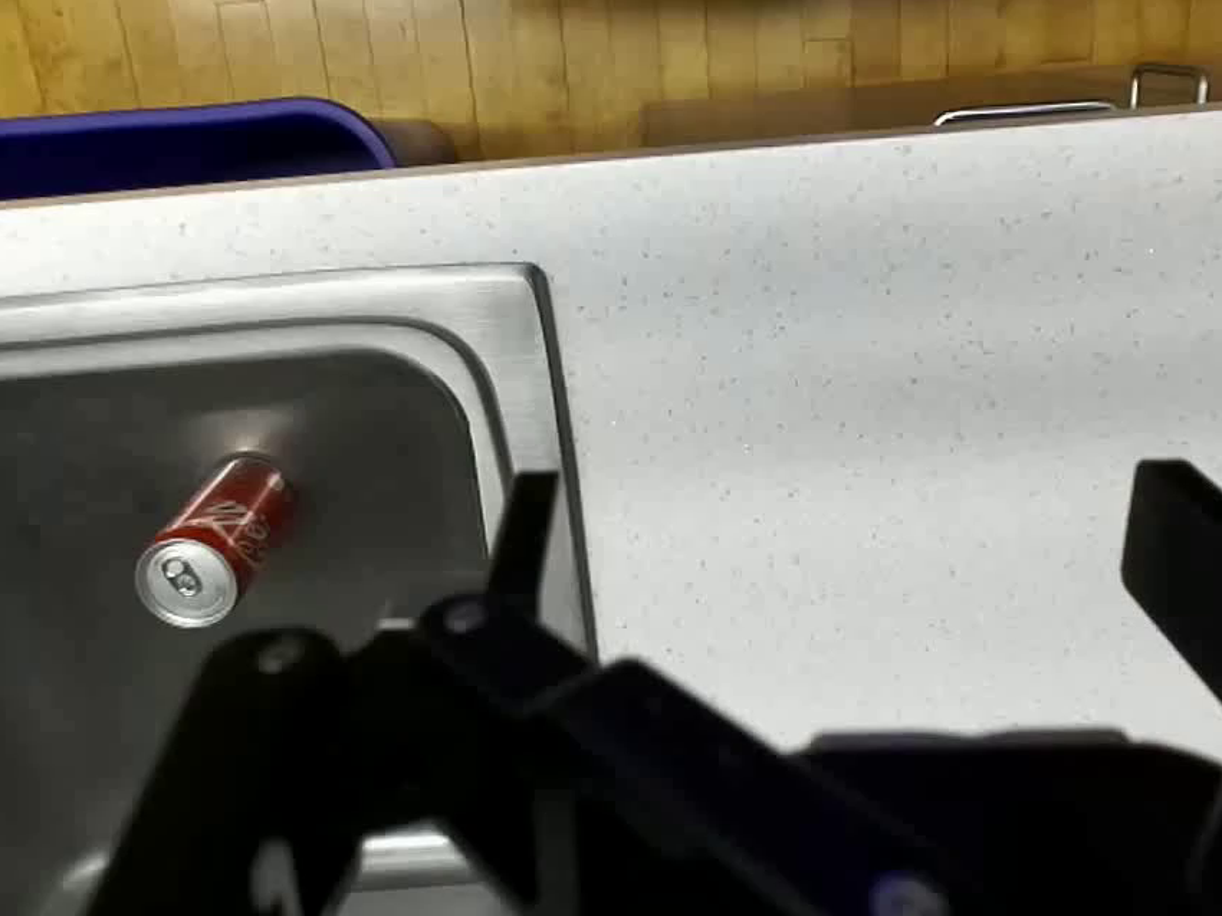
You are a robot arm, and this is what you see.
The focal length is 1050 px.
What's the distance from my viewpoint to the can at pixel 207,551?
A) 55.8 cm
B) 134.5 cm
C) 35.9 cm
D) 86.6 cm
A) 55.8 cm
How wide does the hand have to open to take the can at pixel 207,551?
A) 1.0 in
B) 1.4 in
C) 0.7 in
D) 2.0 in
D) 2.0 in
